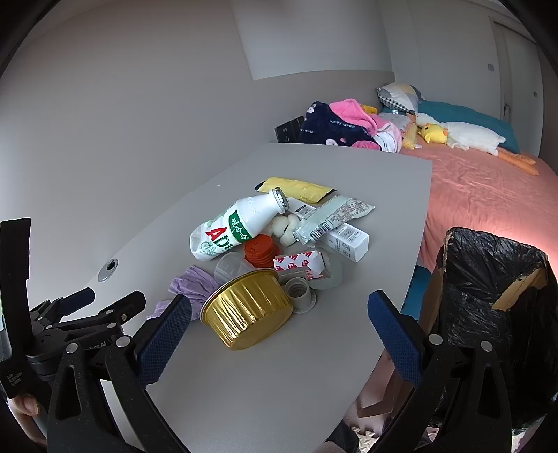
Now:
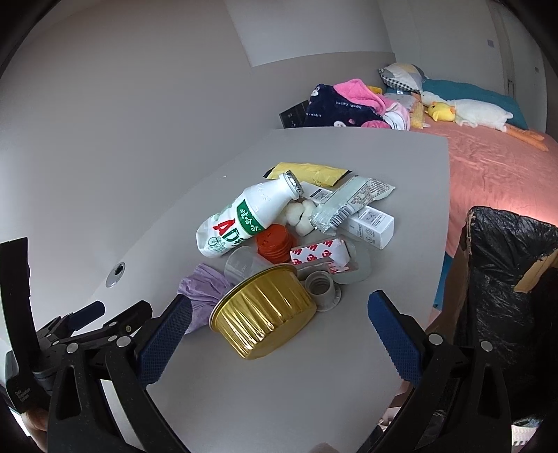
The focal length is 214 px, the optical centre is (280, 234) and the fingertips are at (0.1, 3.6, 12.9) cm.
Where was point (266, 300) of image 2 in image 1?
[250, 297]
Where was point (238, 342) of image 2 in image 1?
[224, 332]
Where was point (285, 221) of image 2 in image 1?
[271, 232]
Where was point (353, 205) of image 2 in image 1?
[332, 222]
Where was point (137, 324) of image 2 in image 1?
[132, 313]
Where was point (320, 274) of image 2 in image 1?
[298, 280]
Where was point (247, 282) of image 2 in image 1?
[235, 281]
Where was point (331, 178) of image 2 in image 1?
[316, 195]
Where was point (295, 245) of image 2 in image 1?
[278, 254]
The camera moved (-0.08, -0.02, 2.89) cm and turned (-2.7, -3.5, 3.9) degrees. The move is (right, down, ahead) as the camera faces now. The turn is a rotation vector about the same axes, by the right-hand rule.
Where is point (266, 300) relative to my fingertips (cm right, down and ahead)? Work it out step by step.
Match in image 1: (250, 297)
Lens distortion: small
Corrected for the turn = (250, 297) rotated by (2.7, 3.5, -3.9) degrees = (267, 287)
Parallax in y = 287 − 300 = -13 px
Pixels from centre = 287 − 234 = 53 px
Depth = (focal length × move down − pixels from centre × move ahead) ÷ parallax = (214 × (-0.02) − 53 × 2.89) ÷ (-13) = (-4.28 − 153.17) ÷ (-13) = -157.45 ÷ (-13) = 12.1 cm
Right of the camera = (x − centre x) × depth ÷ focal length = (266 − 280) × 12.1 ÷ 214 = -0.8 cm
Down from the camera = (y − centre y) × depth ÷ focal length = (300 − 234) × 12.1 ÷ 214 = 3.7 cm
Offset = (right, down, depth) − fingertips = (-0.8, 3.7, 12.1) − (0.1, 3.6, 12.9) = (-0.9, 0.1, -0.8) cm
Would closing now pinch that exact spot? yes
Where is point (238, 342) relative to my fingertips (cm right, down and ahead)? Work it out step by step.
Match in image 1: (224, 332)
Lens distortion: large, but it has little effect on this depth
Corrected for the turn = (224, 332) rotated by (2.7, 3.5, -3.9) degrees = (245, 322)
Parallax in y = 322 − 342 = -20 px
Pixels from centre = 322 − 234 = 88 px
Depth = (focal length × move down − pixels from centre × move ahead) ÷ parallax = (214 × (-0.02) − 88 × 2.89) ÷ (-20) = (-4.28 − 254.32) ÷ (-20) = -258.6 ÷ (-20) = 12.9 cm
Right of the camera ≈ -2.8 cm
Down from the camera ≈ 7.2 cm
Offset = (right, down, depth) − fingertips = (-2.8, 7.2, 12.9) − (0.1, 3.6, 12.9) = (-2.9, 3.6, 0.0) cm
Would closing now pinch that exact spot? no
